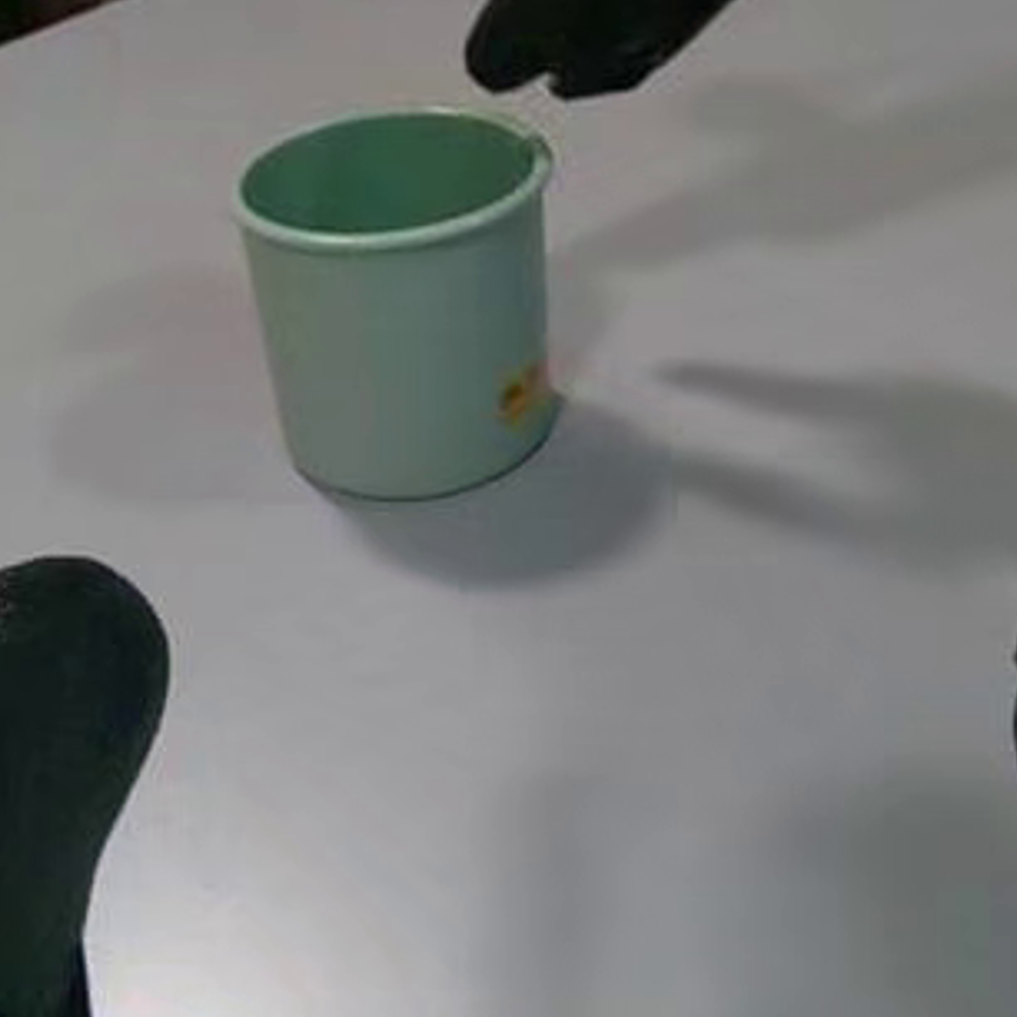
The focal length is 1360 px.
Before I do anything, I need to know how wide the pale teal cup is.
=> 68 millimeters.
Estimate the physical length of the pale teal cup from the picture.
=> 99 millimeters.
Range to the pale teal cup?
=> 311 millimeters.
